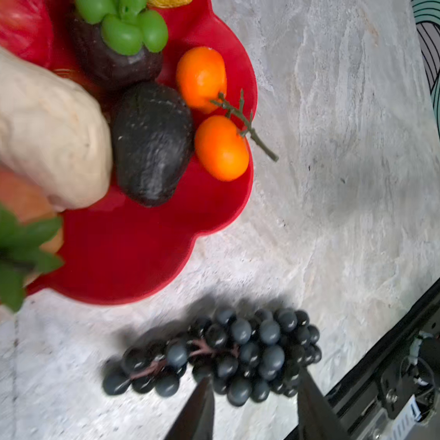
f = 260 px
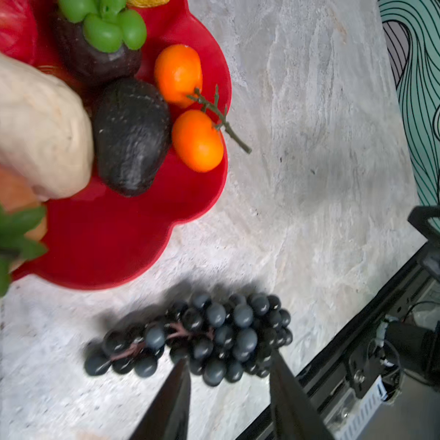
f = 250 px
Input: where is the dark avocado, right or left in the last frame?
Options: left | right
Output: left
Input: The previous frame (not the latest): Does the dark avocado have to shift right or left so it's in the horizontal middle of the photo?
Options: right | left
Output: right
